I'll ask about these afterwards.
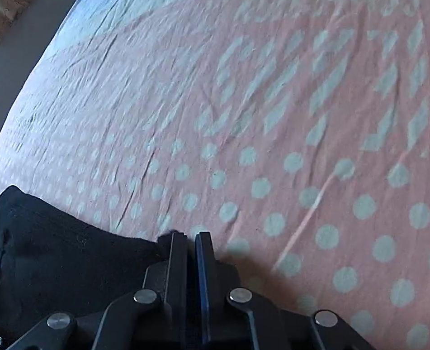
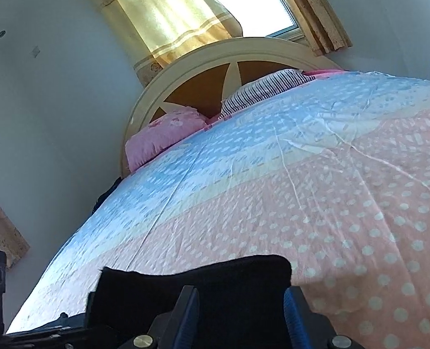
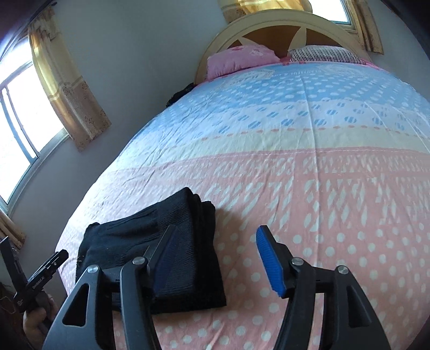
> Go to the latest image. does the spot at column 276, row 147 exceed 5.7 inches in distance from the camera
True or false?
true
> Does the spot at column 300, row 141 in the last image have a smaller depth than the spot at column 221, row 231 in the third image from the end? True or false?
false
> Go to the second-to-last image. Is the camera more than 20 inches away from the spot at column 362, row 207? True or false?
false
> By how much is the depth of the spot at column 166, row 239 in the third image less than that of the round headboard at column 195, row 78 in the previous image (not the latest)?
67.2 inches
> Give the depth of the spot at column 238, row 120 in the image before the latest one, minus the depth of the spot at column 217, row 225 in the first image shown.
40.4 inches
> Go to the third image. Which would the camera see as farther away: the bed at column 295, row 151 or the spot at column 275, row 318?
the bed at column 295, row 151
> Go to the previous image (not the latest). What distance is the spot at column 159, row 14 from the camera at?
66.1 inches
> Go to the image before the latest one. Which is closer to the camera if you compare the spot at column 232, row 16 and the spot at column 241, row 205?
the spot at column 241, row 205
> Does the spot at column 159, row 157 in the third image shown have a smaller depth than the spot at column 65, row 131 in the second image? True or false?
true
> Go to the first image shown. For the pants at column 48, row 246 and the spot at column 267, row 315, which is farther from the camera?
the pants at column 48, row 246
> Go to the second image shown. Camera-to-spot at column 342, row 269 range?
6.3 inches
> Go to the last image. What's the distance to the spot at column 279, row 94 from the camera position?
17.3 inches
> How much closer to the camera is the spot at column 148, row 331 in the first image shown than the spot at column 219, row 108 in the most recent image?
17.6 inches
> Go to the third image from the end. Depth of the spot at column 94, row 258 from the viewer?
5.3 inches
